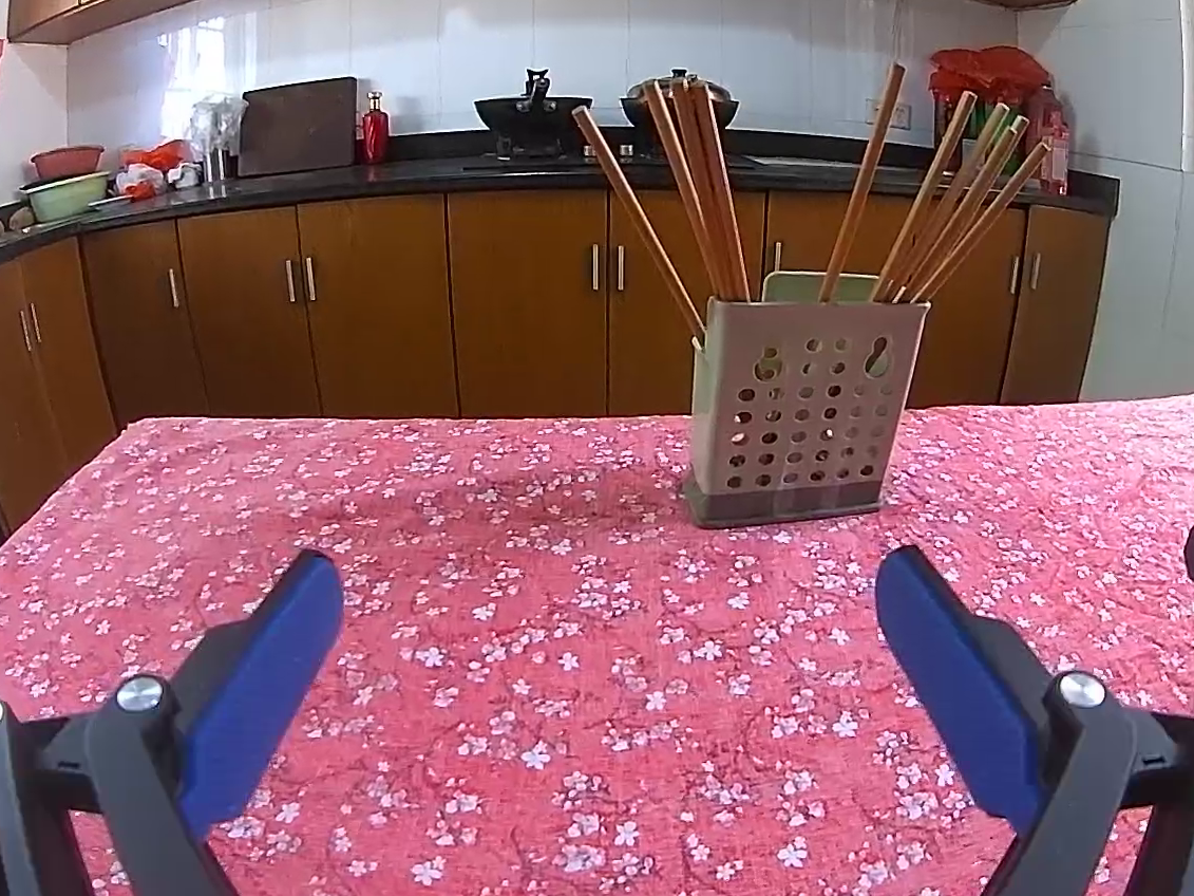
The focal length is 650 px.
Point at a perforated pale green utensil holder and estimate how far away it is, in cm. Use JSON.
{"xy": [800, 390], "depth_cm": 34.9}
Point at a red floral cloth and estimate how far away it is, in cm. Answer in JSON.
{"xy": [606, 767], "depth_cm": 21.6}
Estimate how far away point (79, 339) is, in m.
1.350
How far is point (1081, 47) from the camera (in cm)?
146.6
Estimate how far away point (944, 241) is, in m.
0.321
